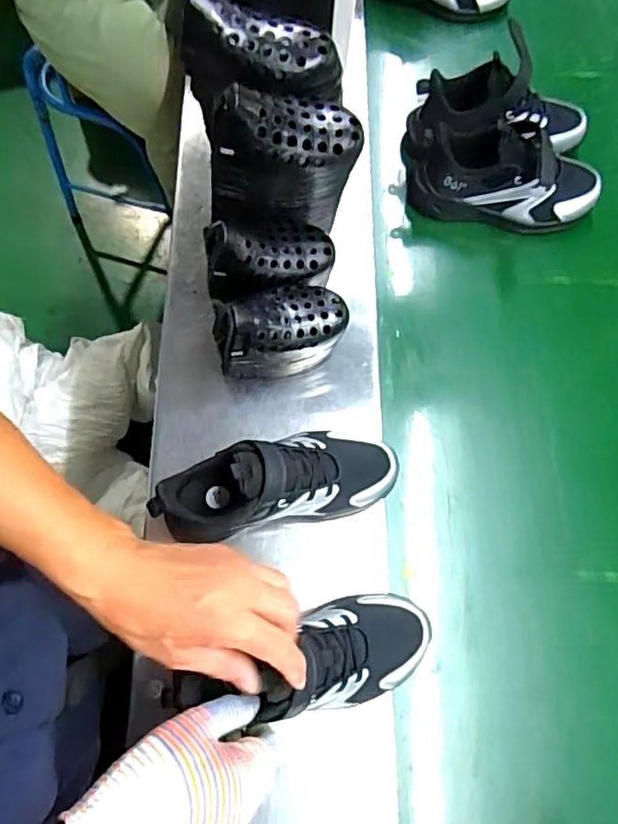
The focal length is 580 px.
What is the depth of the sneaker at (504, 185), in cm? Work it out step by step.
Edge pixels: (408, 162), (602, 191)
Actual size parallel to the image plane ≈ 23.2 cm
Size in the image = √((602 - 408)² + (191 - 162)²) = 196 px
Distance from the camera = focal length × actual size / size in the image = 580 × 23.2 / 196 = 68.7 cm
